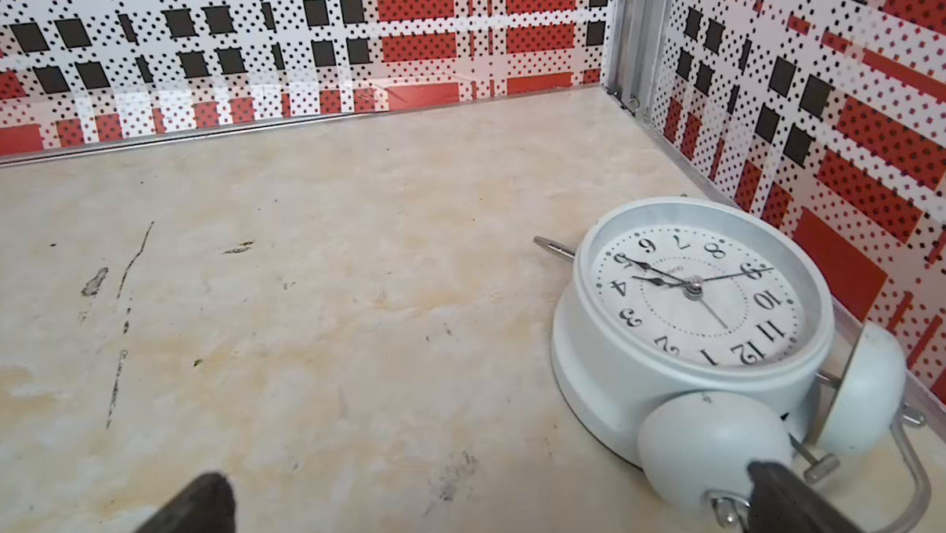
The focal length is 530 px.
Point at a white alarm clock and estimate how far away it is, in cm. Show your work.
Pixel: (695, 309)
Edge pixels: (568, 404), (827, 286)
Apparent span = √((827 − 568)² + (404 − 286)²) = 285 px
Real span ≈ 11.4 cm
Distance from the camera = focal length × real span / apparent span = 530 × 11.4 / 285 = 21.2 cm
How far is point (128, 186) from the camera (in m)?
0.376
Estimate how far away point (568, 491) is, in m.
0.211
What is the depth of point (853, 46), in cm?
31.0
